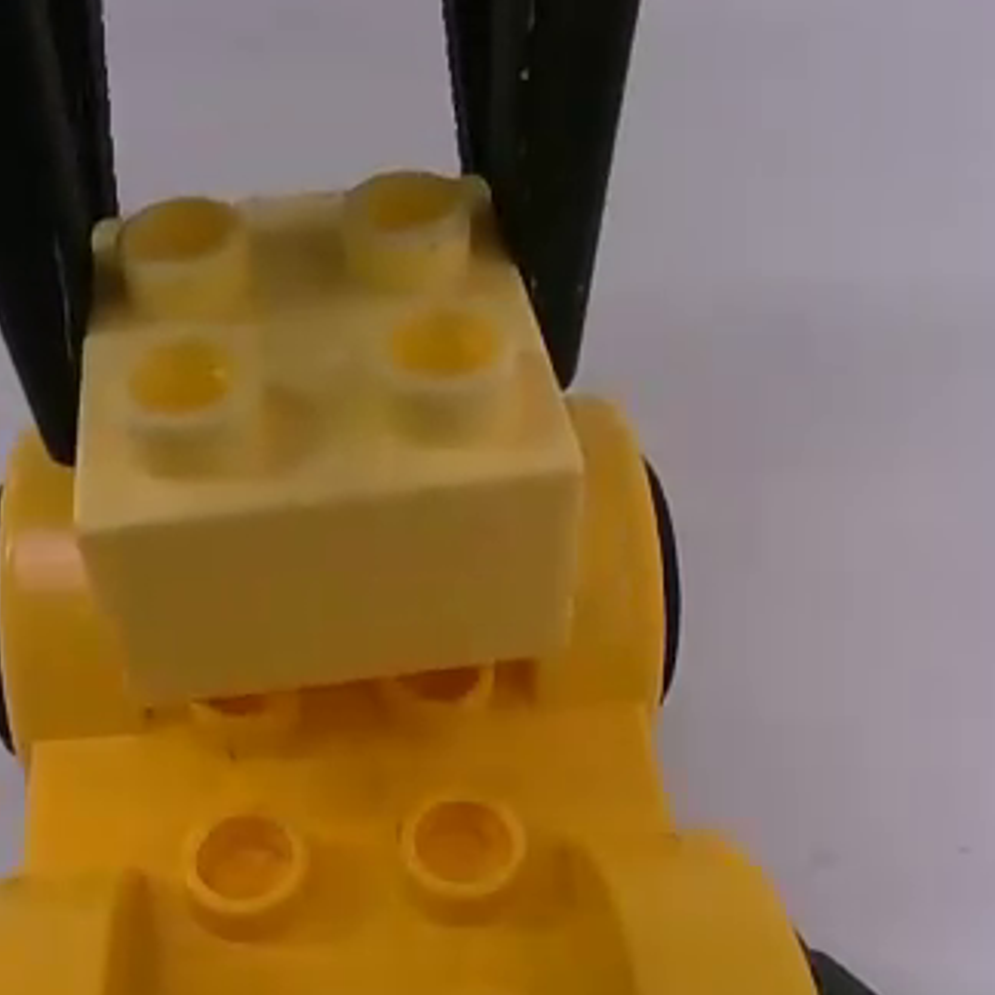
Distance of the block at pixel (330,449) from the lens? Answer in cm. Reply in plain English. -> The block at pixel (330,449) is at a depth of 8.0 cm.
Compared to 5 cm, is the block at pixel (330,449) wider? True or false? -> false
